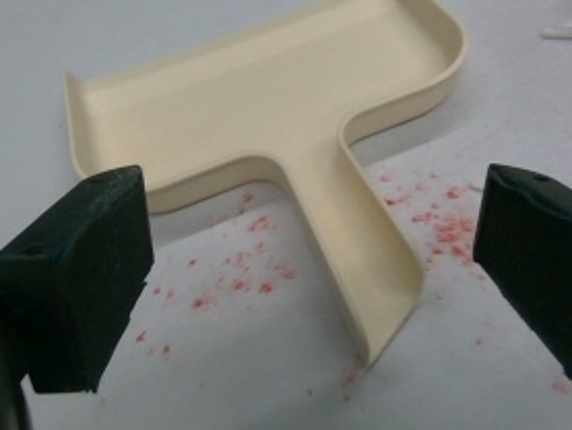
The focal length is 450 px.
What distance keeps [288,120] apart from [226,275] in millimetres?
78

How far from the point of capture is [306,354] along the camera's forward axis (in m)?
0.14

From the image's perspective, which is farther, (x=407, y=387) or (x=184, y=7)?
(x=184, y=7)

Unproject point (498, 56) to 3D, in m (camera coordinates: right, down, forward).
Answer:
(0.099, -0.073, 0.207)

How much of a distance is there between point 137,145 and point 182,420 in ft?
0.40

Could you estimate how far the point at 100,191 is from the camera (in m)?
0.09

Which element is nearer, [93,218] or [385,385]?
[93,218]

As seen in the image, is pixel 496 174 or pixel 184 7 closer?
pixel 496 174

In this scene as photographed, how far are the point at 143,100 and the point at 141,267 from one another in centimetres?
14.6

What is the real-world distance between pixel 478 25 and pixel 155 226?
181 millimetres

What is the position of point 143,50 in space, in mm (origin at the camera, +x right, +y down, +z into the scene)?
(-78, -89, 246)

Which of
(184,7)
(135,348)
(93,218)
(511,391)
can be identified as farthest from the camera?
(184,7)

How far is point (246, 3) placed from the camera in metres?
0.26

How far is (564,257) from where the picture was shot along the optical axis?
0.08m

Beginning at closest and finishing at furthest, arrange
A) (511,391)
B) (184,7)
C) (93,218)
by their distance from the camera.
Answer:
(93,218) → (511,391) → (184,7)

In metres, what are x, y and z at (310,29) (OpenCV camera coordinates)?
(0.013, -0.097, 0.236)

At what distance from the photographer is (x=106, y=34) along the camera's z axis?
26.0 centimetres

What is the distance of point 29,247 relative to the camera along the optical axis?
0.235ft

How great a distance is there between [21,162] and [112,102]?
0.168 feet

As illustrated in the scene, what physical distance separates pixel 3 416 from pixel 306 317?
0.11 m

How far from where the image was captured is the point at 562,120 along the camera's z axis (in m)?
0.18

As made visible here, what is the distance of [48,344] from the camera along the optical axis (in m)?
0.07

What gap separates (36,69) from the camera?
25.0 cm
